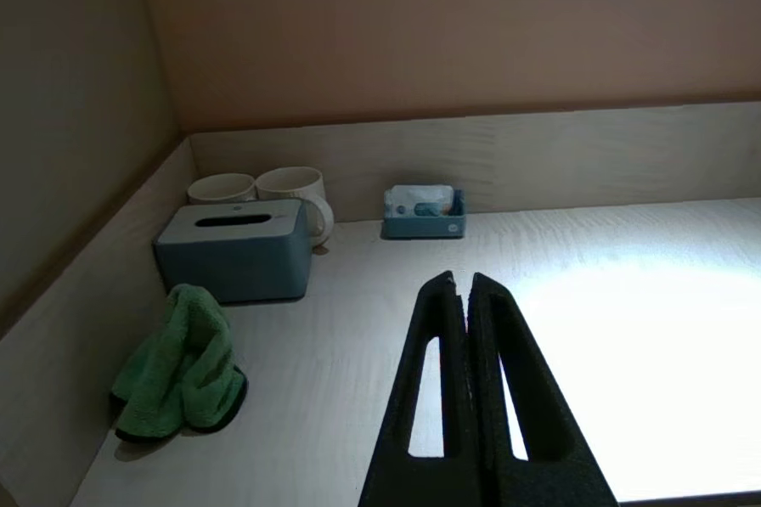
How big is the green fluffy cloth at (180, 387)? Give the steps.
True size ≈ 12.6 cm
Endpoints: (147, 441), (224, 318)
Size in pixels = √((224 − 147)² + (441 − 318)²) = 145 px
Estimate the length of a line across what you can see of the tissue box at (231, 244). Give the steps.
True size ≈ 12.4 cm
Endpoints: (229, 204), (235, 302)
Size in pixels = √((235 − 229)² + (302 − 204)²) = 98 px
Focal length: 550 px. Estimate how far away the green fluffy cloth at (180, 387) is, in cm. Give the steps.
Distance = focal length × true size ÷ size in pixels = 550 × 12.6 ÷ 145 = 47.8 cm
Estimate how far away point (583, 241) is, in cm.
76.3
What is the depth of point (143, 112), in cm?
64.9
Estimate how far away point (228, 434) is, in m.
0.500
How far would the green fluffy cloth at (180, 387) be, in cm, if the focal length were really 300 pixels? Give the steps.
Distance = focal length × true size ÷ size in pixels = 300 × 12.6 ÷ 145 = 26.1 cm
